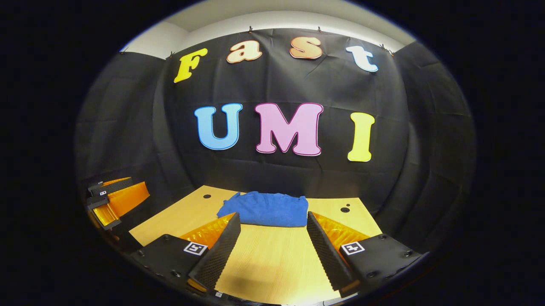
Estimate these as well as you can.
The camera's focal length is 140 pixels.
> Work out whether point [331, 181] or point [342, 88] is the more distant one.
Point [331, 181]
> What's the distance to point [285, 157] from the camera position? I need it in centimetres. Round it. Write numbers in words.
Seventy-four centimetres
> camera to point [322, 88] distance pls
I need it in centimetres. Round it. Write numbers in words.
Sixty-one centimetres
> Can you tell how far point [176, 233] is from the camera? I need it in centimetres. Round it. Write numbers in words.
Thirty-nine centimetres
> What is the distance between the camera and point [262, 80]? I need it in centimetres. Round it. Write numbers in words.
Sixty-five centimetres
> How far off is point [361, 90] from whoever took this picture? I need it in centimetres. Round it. Write numbers in words.
Fifty-seven centimetres
> Estimate the real-world distance between point [322, 88] and point [331, 181]. I need it in centimetres. Round it. Write numbers in words.
Sixty-one centimetres
